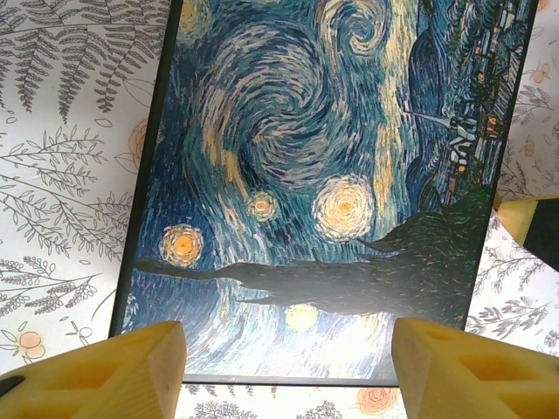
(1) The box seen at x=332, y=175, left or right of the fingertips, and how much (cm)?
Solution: Right: 2.0 cm
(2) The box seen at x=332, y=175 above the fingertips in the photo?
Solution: Yes
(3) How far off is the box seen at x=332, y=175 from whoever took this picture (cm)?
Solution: 15.4 cm
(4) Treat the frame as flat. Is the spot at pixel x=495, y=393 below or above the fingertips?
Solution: Below
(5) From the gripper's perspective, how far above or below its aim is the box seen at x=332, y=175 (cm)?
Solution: Up: 1.9 cm
